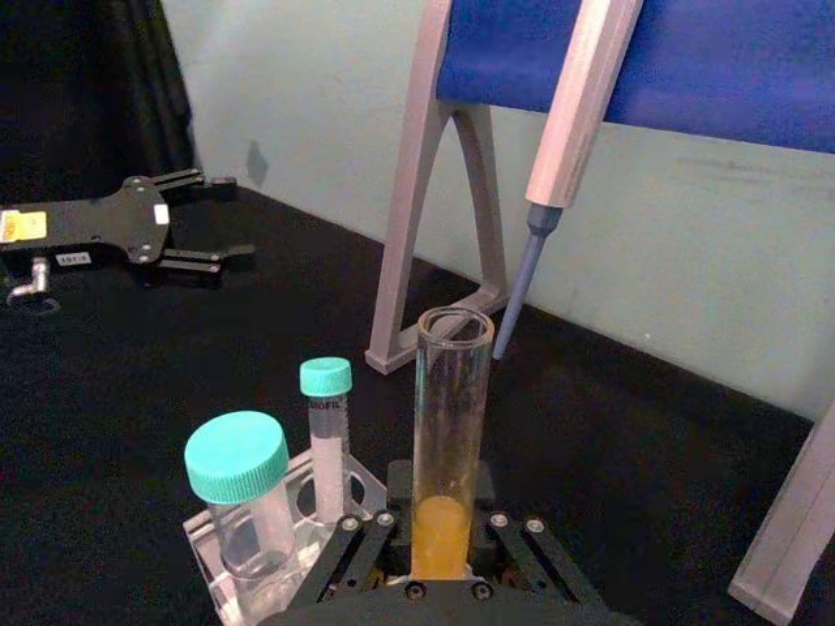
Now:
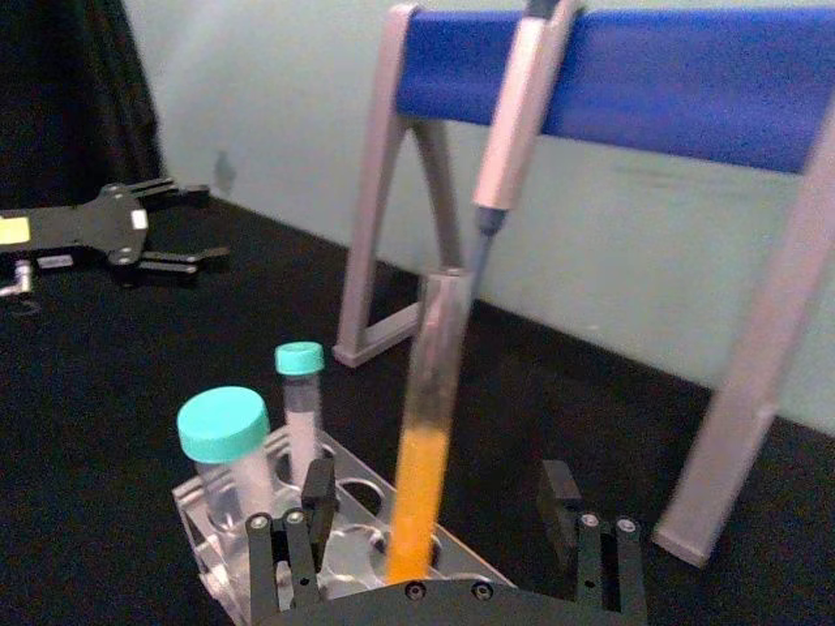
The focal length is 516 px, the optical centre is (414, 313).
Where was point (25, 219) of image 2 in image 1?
[43, 214]
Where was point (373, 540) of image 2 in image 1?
hidden
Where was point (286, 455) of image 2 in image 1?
[310, 483]
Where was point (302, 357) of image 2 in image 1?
[328, 377]
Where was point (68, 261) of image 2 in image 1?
[86, 259]
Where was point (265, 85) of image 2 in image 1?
[298, 72]
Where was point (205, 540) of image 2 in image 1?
[214, 579]
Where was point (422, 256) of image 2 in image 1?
[462, 253]
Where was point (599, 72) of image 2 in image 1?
[678, 46]
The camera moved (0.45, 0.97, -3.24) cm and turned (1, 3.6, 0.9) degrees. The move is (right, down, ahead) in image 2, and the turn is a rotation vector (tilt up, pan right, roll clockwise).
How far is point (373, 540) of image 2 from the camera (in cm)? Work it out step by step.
In image 1: hidden, so can't triangulate
Estimated depth ≈ 22.4 cm
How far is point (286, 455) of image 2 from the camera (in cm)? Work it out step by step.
In image 1: (310, 483)
Lens distortion: small
With the camera's turn undone = (310, 483) rotated by (-1, -3.6, -0.9) degrees = (278, 498)
Disparity in y = 498 - 455 = 43 px
Pixels from centre = 498 - 313 = 185 px
Depth = (focal length * move down - pixels from centre * move ahead) / disparity = (516 * 0.97 - 185 * (-3.24)) / 43 = (500.52 - (-599.4)) / 43 = 1099.92 / 43 = 25.6 cm
